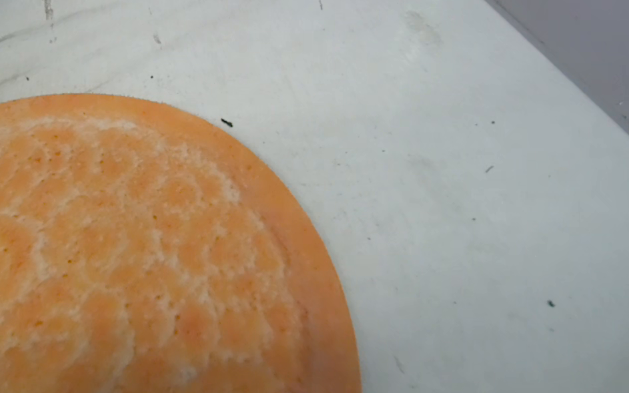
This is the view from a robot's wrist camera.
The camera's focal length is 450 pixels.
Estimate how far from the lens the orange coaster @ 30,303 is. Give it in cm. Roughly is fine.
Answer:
13
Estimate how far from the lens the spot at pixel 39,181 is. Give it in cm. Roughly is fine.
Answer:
16
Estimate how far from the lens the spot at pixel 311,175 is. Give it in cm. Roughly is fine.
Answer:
21
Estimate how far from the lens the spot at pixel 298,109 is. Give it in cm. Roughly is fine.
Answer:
24
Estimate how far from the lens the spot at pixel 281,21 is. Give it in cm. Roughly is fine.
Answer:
28
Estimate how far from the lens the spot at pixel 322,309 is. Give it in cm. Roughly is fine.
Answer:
17
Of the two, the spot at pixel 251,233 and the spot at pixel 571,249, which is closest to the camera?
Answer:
spot at pixel 251,233
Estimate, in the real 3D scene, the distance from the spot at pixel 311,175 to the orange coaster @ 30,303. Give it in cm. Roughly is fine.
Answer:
13
